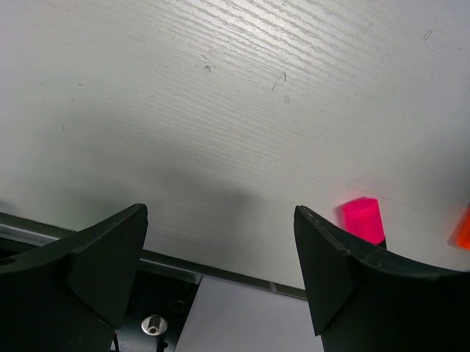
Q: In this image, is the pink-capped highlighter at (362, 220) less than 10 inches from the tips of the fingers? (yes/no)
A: yes
